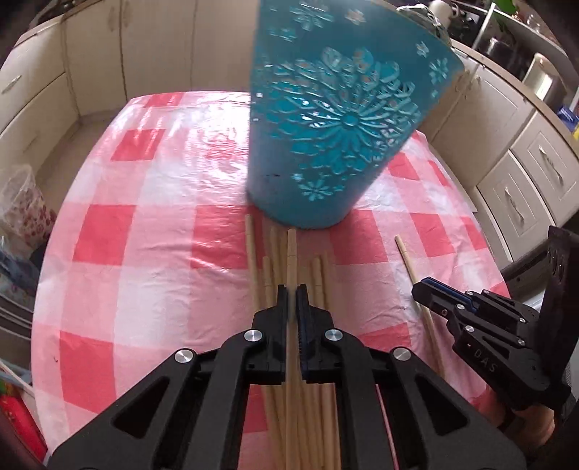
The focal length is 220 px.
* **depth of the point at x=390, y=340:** 146 mm
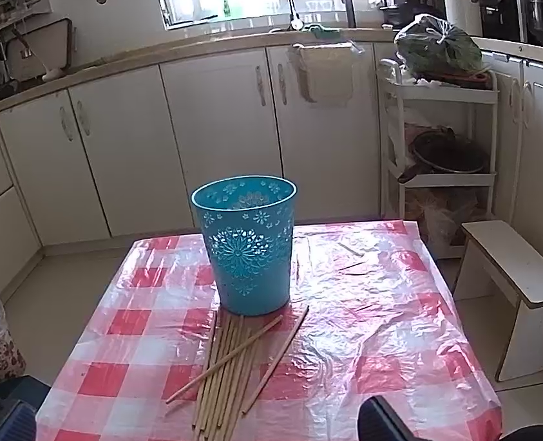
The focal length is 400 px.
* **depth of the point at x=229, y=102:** 1355 mm
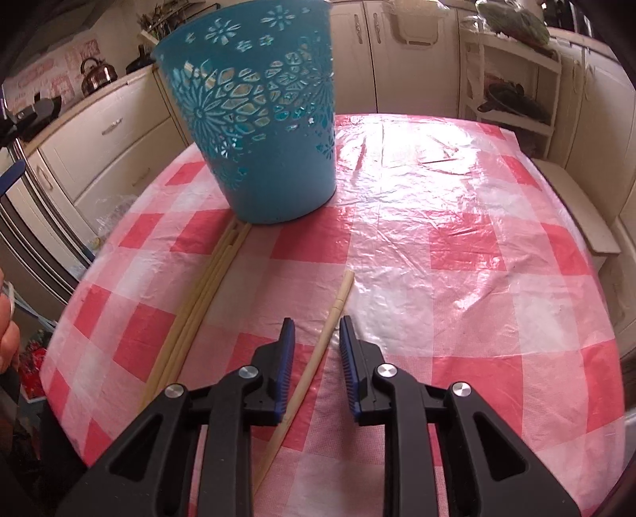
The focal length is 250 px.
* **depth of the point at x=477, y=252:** 142 mm
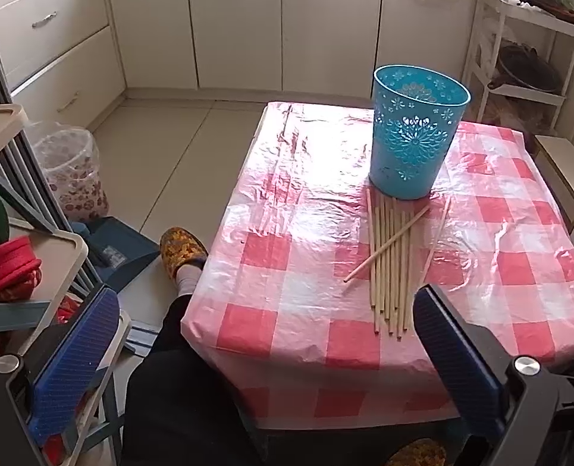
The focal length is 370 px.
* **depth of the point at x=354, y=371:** 352 mm
